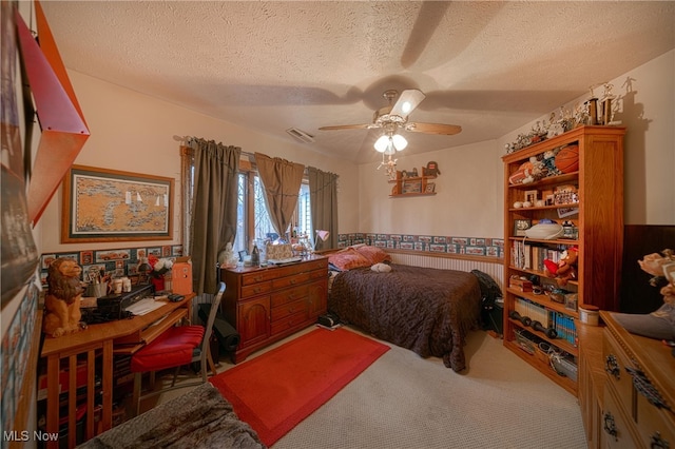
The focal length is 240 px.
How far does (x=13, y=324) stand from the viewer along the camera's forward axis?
69 centimetres

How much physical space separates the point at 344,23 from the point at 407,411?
8.40ft

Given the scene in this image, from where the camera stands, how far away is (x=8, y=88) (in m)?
0.56

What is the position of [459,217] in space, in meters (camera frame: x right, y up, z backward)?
(1.88, 0.11, -3.64)

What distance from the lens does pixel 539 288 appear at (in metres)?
2.31

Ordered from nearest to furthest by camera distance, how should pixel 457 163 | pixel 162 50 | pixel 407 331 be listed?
pixel 162 50
pixel 407 331
pixel 457 163

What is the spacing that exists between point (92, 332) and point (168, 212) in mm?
1207

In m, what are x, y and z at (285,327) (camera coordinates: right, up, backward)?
(-0.59, -1.17, -2.68)

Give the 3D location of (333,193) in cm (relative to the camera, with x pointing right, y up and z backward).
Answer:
(-6, 53, -401)

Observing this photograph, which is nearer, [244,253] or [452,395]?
[452,395]

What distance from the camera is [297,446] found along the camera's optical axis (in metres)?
1.43

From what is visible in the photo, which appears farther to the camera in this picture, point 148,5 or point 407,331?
point 407,331

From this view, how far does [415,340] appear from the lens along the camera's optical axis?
2438 mm

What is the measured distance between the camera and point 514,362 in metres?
2.26

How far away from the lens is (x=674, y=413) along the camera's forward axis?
25.9 inches

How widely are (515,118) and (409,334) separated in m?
2.65

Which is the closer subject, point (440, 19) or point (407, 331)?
point (440, 19)

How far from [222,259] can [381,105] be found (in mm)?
2283

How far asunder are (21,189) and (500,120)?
357 cm

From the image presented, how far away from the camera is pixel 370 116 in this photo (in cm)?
254

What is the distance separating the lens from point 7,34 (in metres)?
0.55

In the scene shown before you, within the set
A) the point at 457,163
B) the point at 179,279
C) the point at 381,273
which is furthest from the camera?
the point at 457,163

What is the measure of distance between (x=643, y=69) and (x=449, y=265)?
2.70 meters
